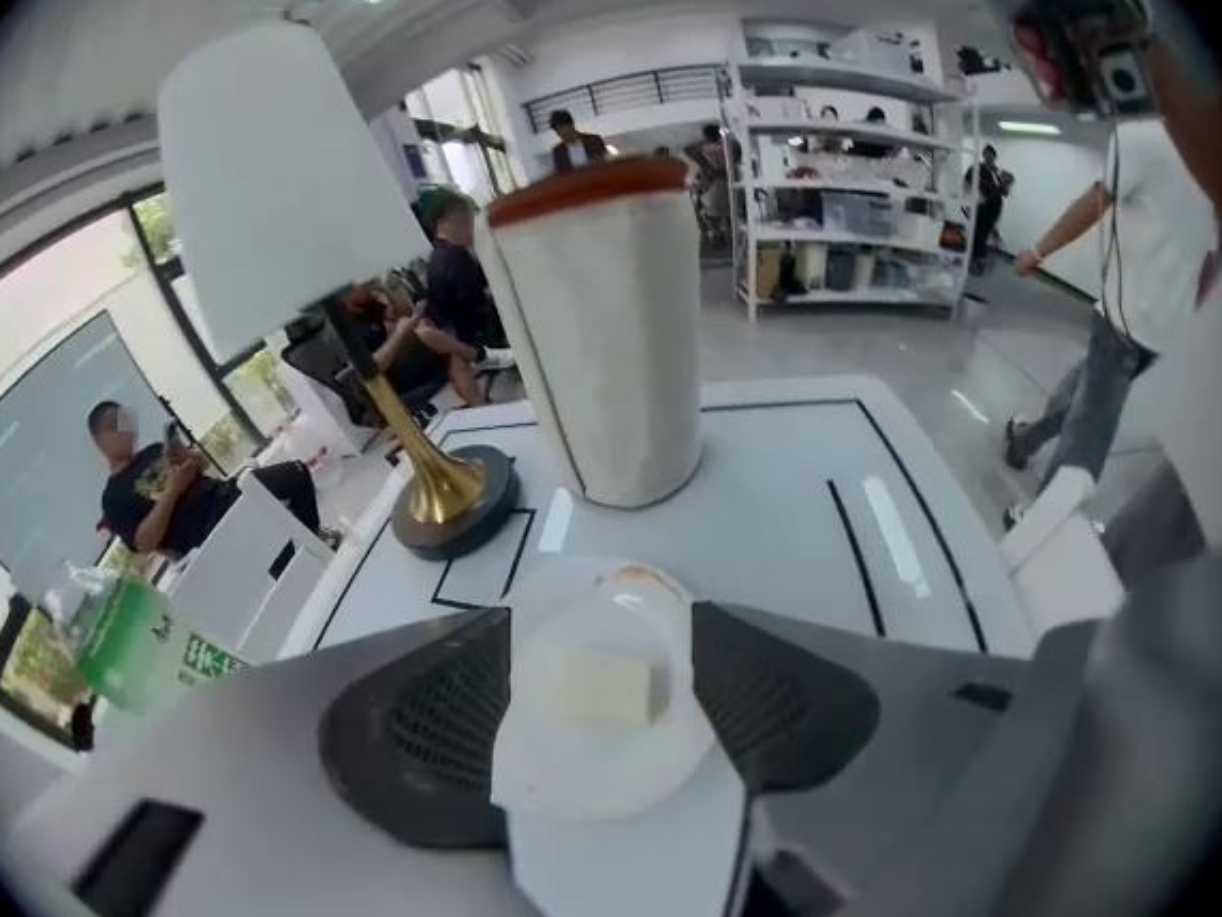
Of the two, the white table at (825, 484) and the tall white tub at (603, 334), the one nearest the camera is the tall white tub.
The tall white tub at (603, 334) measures 12.0 centimeters across.
